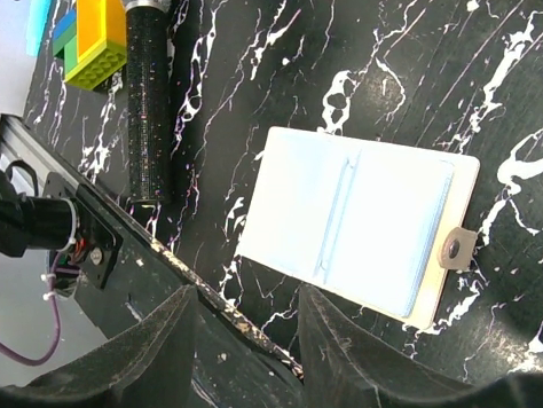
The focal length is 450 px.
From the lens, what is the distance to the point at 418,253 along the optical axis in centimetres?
26.9

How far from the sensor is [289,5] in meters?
0.363

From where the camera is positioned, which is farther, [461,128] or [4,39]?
[4,39]

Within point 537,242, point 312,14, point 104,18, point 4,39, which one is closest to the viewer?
point 537,242

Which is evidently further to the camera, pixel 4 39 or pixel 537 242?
pixel 4 39

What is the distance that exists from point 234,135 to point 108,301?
0.249 metres

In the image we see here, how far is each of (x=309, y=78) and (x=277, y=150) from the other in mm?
58

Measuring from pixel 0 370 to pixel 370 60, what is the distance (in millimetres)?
716

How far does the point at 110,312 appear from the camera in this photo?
484 mm

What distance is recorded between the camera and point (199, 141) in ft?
1.359

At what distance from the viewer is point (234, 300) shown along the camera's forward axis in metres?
0.368

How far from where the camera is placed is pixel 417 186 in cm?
27.7

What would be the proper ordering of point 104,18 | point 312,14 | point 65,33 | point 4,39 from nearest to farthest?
point 312,14
point 104,18
point 65,33
point 4,39

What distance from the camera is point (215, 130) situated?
1.319 ft

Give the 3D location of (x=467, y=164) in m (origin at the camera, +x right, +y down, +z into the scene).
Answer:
(0.112, -0.022, 0.262)

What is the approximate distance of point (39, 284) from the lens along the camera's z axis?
0.604 meters

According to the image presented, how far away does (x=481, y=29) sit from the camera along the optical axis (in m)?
0.268

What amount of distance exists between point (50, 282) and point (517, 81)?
556mm

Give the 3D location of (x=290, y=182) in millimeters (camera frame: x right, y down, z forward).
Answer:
(14, -15, 339)

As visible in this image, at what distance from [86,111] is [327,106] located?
355 mm

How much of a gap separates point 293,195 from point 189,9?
23.0 centimetres

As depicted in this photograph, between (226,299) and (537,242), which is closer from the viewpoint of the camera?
(537,242)

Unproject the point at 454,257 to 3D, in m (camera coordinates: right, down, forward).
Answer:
(0.089, 0.026, 0.222)
